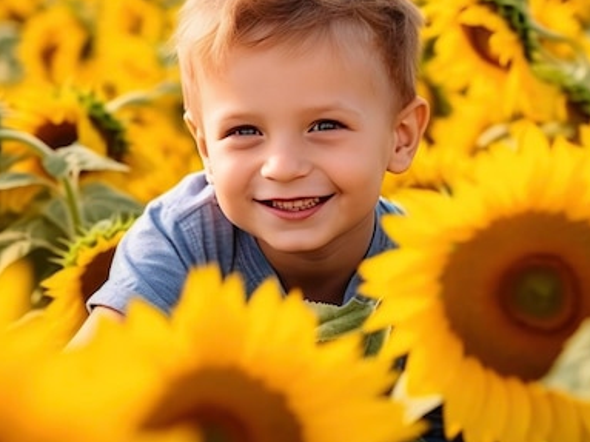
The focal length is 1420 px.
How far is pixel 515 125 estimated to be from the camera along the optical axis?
10.9ft

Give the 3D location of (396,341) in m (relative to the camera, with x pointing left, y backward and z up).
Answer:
(-0.10, -1.36, -0.12)

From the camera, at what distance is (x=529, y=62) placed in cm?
327

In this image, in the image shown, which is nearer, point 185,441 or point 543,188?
point 185,441

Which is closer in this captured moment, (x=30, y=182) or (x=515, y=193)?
(x=515, y=193)

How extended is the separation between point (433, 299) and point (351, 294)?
89 centimetres

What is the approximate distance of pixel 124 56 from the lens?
5227 mm

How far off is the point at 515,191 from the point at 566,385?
38 cm

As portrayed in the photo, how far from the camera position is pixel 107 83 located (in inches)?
198

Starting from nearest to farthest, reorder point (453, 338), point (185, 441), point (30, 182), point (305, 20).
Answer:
point (185, 441) < point (453, 338) < point (305, 20) < point (30, 182)

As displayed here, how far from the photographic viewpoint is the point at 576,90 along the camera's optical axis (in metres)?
3.31

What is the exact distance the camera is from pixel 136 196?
3.34 metres

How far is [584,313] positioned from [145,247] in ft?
3.24

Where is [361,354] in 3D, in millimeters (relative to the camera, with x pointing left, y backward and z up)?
(-72, -1546, -146)

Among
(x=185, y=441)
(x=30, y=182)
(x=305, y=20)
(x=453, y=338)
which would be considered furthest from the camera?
(x=30, y=182)

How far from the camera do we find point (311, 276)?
7.57ft

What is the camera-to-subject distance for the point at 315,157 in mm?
2006

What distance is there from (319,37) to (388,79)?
0.17 metres

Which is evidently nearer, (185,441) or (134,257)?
(185,441)

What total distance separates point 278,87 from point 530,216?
0.68 m

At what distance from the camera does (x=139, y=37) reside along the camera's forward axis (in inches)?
243

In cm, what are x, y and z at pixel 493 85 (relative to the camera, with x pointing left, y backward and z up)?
(-47, -335, 32)

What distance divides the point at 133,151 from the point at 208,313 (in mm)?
2188
